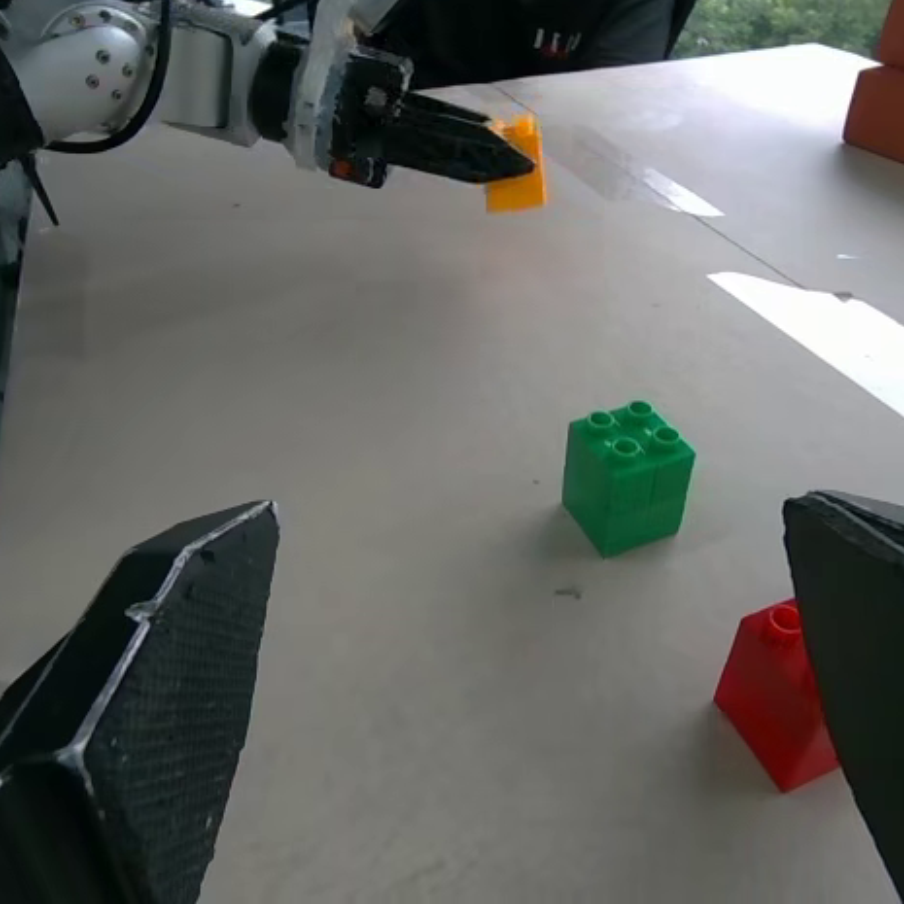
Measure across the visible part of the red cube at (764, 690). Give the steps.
True size ≈ 4.4 cm
Edge pixels: (745, 616), (791, 789)
Size in the image = sqrt((791 - 745)^2 + (789 - 616)^2) = 179 px
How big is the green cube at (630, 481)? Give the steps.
True size ≈ 4.5 cm
Edge pixels: (606, 412), (650, 539)
Size in the image = sqrt((650 - 606)^2 + (539 - 412)^2) = 134 px
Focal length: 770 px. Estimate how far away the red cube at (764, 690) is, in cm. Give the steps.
Depth = focal length * true size / size in the image = 770 * 4.4 / 179 = 18.9 cm
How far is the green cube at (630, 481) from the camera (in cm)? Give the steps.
Depth = focal length * true size / size in the image = 770 * 4.5 / 134 = 25.9 cm
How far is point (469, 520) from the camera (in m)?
0.271
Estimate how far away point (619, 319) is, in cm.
37.7
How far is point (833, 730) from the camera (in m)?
0.086
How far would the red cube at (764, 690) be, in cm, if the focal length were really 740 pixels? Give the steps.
Depth = focal length * true size / size in the image = 740 * 4.4 / 179 = 18.2 cm
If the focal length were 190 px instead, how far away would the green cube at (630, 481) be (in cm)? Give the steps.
Depth = focal length * true size / size in the image = 190 * 4.5 / 134 = 6.4 cm
